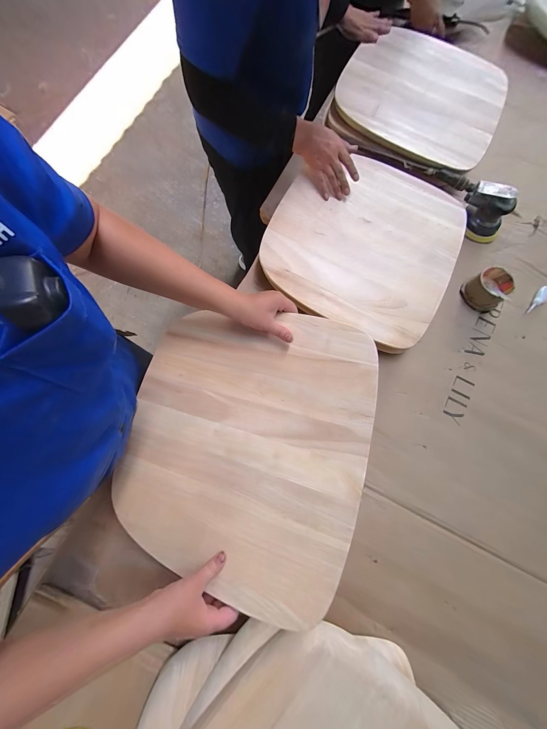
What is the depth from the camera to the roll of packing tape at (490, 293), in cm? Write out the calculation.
Edges: (467, 306), (507, 272)
True size across the line of sight: about 12.4 cm
Size in the image = sqrt((507 - 467)^2 + (306 - 272)^2) = 52 px
Focal length: about 260 px
Distance = focal length * true size / size in the image = 260 * 12.4 / 52 = 62.0 cm
